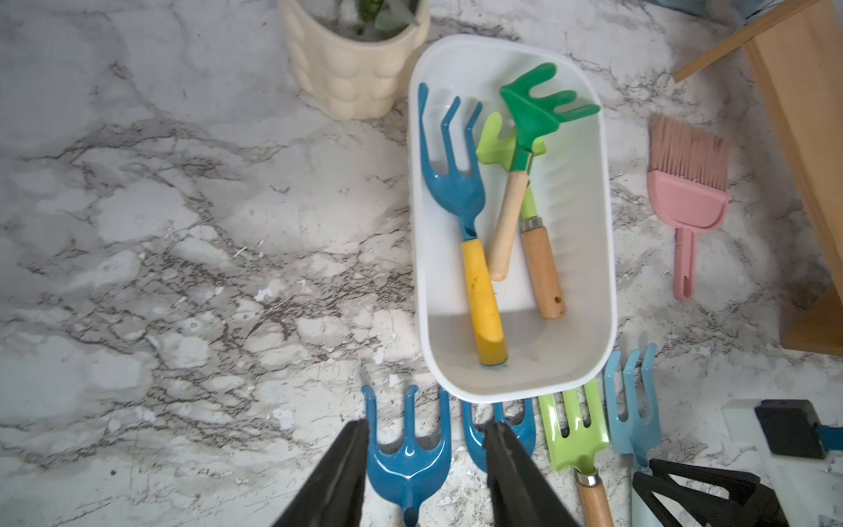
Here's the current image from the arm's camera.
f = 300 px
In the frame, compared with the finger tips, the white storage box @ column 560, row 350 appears higher.
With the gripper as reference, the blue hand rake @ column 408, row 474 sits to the left.
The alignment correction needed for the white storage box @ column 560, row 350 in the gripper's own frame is 0.117 m to the right and 0.086 m down.
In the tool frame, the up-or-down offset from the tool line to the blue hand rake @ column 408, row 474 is 0.164 m down.
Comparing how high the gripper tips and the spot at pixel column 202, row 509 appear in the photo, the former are higher.
